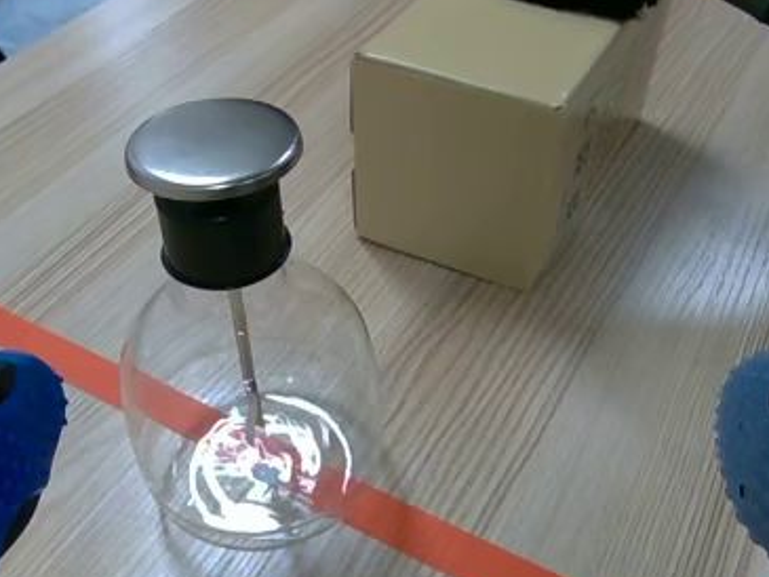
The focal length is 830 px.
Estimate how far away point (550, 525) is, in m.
0.314
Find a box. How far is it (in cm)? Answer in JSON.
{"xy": [496, 100], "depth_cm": 33.7}
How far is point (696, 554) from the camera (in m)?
0.301
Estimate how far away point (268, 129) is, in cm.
23.4
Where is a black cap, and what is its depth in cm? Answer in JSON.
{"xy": [215, 156], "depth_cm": 22.6}
